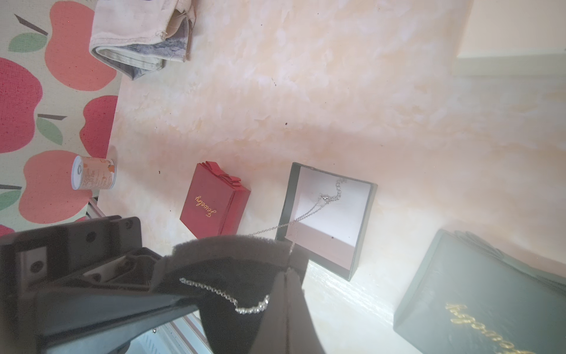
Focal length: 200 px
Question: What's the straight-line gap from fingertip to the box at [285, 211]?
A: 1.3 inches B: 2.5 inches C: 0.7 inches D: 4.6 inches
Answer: D

